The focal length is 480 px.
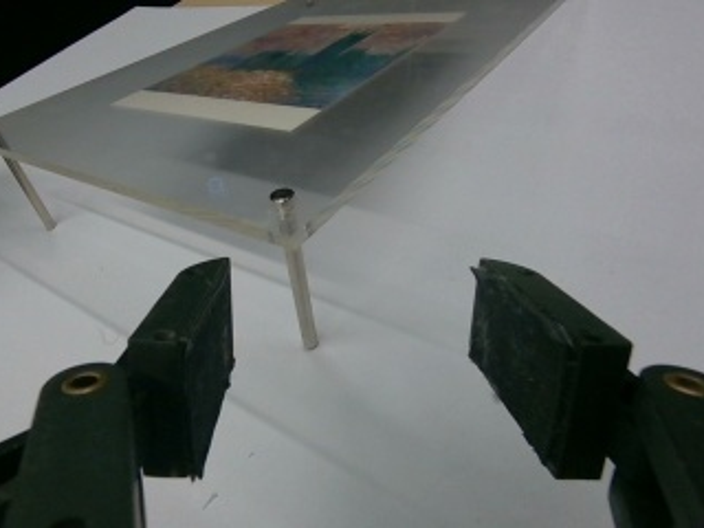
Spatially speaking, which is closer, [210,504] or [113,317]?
[210,504]

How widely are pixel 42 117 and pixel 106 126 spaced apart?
0.06 meters

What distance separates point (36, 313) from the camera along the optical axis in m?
0.24

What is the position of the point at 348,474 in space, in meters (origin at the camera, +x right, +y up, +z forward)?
(-0.001, -0.068, 0.155)

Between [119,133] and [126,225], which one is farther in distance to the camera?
[126,225]

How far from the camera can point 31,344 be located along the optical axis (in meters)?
0.22

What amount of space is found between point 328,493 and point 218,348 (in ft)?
0.30

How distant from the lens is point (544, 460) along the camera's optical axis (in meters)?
0.08

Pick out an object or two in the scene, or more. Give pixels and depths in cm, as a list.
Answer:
- post (298, 273): 16.4 cm

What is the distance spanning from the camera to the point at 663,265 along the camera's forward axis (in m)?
0.19

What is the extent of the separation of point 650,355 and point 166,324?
158 mm

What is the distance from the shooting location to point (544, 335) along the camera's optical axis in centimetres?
7.6

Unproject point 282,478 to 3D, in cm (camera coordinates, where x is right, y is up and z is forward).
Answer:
(-2.3, -7.2, 15.8)

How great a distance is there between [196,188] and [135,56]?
393mm

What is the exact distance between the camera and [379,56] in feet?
0.85

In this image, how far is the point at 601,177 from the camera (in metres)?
0.22

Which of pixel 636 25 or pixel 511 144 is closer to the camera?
pixel 511 144

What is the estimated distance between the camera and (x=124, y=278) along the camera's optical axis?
0.24 m
